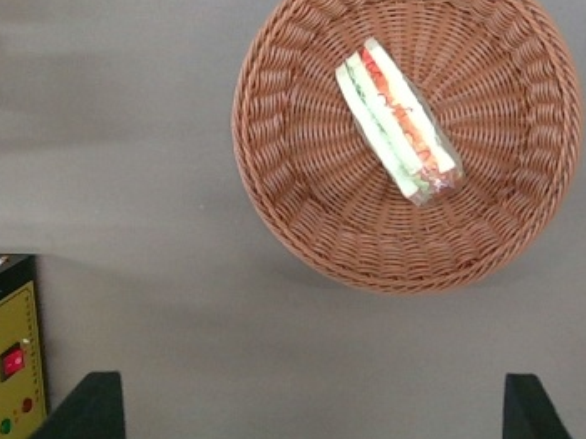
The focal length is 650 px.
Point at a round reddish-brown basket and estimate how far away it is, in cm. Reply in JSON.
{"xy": [464, 32], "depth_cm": 56.7}
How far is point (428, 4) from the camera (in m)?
0.56
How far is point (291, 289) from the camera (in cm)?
63.6
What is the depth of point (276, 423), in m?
0.67
